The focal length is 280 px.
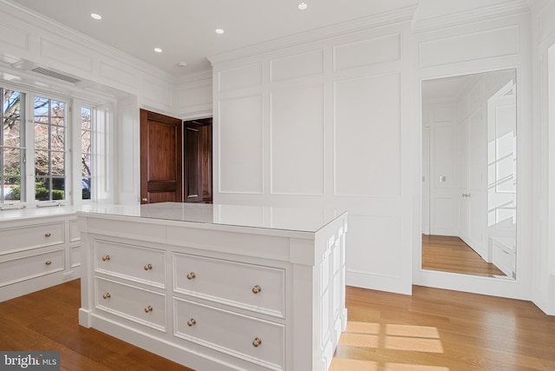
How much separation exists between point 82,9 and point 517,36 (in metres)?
4.48

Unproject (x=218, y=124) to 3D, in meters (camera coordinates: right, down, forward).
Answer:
(-0.87, -0.88, 4.09)

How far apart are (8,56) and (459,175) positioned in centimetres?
487

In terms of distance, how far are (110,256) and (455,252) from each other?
340 centimetres

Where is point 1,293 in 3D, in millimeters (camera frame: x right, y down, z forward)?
(-2684, 1045, 2730)

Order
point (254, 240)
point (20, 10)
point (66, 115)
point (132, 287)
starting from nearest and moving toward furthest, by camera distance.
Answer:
1. point (254, 240)
2. point (132, 287)
3. point (20, 10)
4. point (66, 115)

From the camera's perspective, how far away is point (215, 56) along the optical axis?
13.1 ft

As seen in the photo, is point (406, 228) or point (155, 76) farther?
point (155, 76)

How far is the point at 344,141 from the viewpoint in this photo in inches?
129

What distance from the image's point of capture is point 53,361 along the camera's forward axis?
1820mm

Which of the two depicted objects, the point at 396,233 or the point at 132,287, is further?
the point at 396,233

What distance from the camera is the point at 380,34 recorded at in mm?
3084

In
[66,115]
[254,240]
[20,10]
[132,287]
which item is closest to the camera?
[254,240]

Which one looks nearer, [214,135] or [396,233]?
[396,233]

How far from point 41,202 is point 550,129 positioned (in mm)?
5637

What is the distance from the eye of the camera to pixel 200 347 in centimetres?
171

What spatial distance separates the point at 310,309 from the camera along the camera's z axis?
53.6 inches

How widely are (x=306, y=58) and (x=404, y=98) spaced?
127cm

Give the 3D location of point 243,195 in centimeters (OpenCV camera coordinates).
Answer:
(-48, 13, 395)

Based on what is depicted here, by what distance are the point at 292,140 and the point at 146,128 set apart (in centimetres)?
219

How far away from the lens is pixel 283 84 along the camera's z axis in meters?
3.61

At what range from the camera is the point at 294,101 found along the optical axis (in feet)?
11.7

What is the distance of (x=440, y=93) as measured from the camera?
10.3 ft
